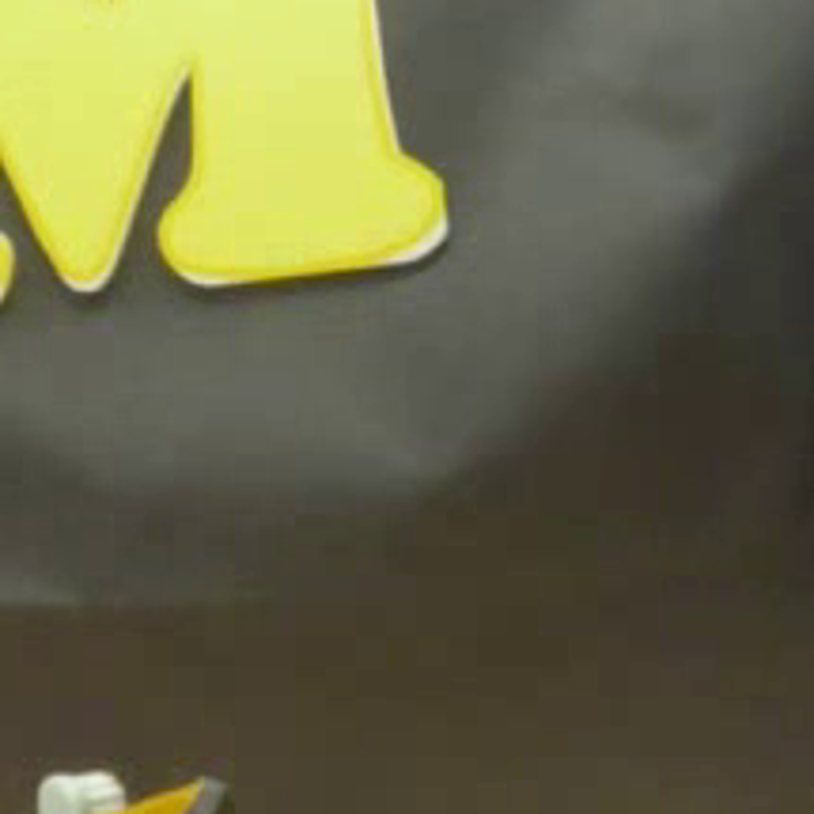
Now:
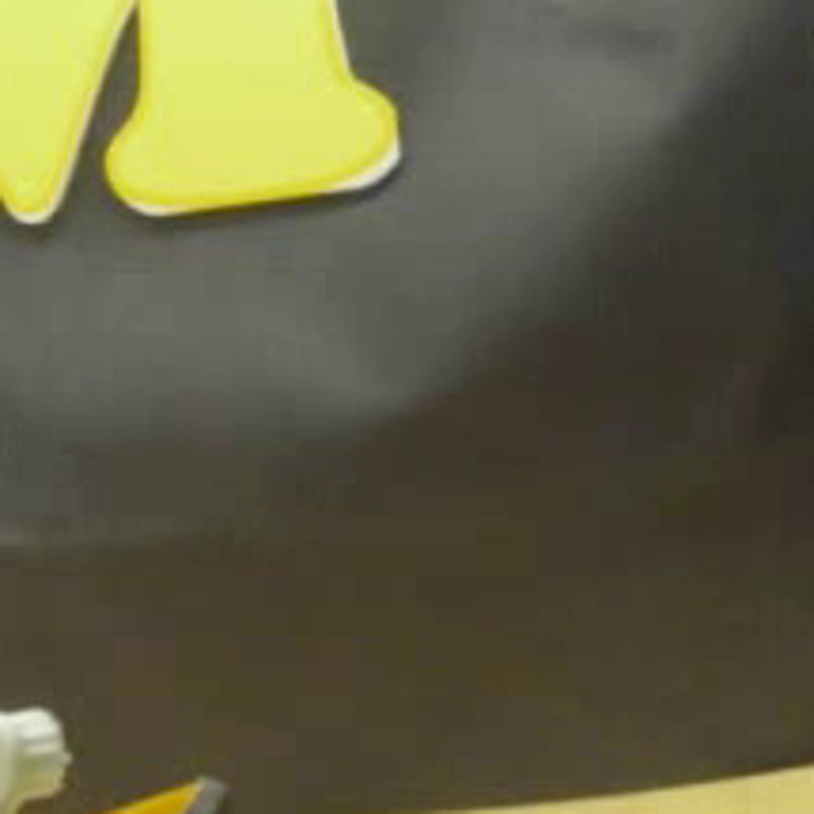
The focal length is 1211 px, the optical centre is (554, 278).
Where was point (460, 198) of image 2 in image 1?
[505, 271]
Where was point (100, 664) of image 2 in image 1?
[156, 726]
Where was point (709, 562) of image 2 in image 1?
[750, 626]
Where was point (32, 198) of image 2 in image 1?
[85, 266]
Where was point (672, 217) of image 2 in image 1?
[714, 289]
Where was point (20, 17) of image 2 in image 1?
[74, 86]
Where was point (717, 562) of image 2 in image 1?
[757, 626]
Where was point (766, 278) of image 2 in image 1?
[807, 348]
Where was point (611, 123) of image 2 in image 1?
[655, 196]
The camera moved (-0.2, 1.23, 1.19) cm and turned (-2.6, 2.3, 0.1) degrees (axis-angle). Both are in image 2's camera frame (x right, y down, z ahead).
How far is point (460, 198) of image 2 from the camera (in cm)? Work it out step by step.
In image 1: (505, 271)
Lens distortion: too large to triangulate
Depth ≈ 58.0 cm
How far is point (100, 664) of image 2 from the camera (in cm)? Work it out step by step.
In image 1: (156, 726)
Lens distortion: too large to triangulate
Depth ≈ 55.7 cm
